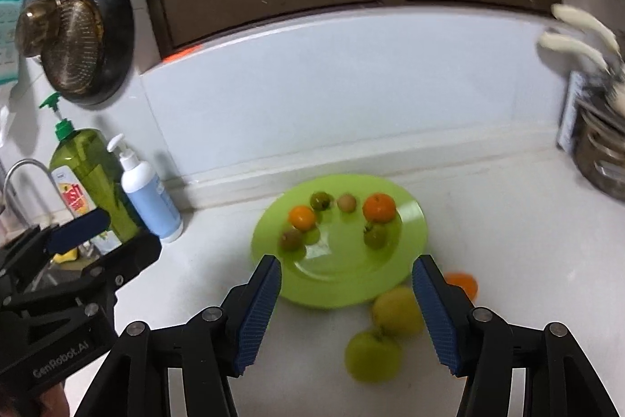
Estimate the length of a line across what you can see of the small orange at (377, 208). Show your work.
Real size ≈ 4.1 cm
Edges: (362, 208), (396, 208)
Apparent size = 396 - 362 = 34 px
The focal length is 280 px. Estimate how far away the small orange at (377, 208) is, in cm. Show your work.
Distance = focal length * real size / apparent size = 280 * 4.1 / 34 = 33.8 cm
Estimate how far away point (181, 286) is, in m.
0.308
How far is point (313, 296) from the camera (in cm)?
26.9
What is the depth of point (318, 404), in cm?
18.9
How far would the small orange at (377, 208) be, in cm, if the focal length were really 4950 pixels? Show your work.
Distance = focal length * real size / apparent size = 4950 * 4.1 / 34 = 596.9 cm
